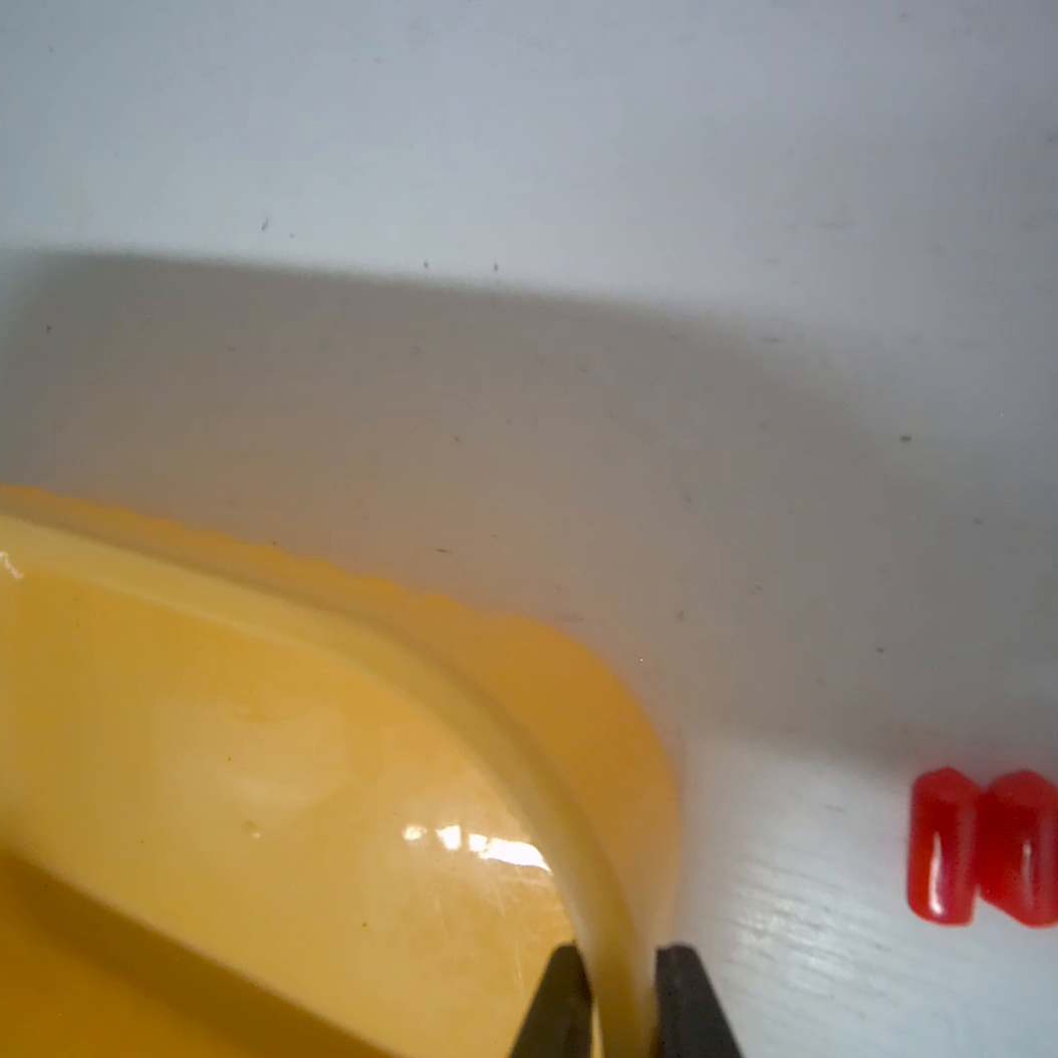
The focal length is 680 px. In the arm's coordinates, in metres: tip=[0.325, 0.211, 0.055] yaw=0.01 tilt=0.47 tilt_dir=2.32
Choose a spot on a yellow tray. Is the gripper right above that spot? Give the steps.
Yellow tray: at (137, 830)
Spot straight below the gripper: (683, 832)
Error right in the picture: about -0.152 m
Error up in the picture: about -0.021 m
Picture right, in the arm's axes = (cos(yaw), sin(yaw)) = (cos(0.01), sin(0.01)) = (1.000, 0.010)
Picture up, in the arm's axes = (-sin(yaw), cos(yaw)) = (-0.010, 1.000)
Move = error right * picture right + error up * picture up = -0.152 * (1.000, 0.010) + (-0.021) * (-0.010, 1.000) = (-0.152, -0.023) m
Goal = tip + move = (0.325, 0.211) + (-0.152, -0.023) = (0.173, 0.188) m
Distance to move = sqrt((-0.152)^2 + (-0.023)^2) = 0.154 m
Lined up (within 0.02 m)? 0.154 >= 0.02, so no
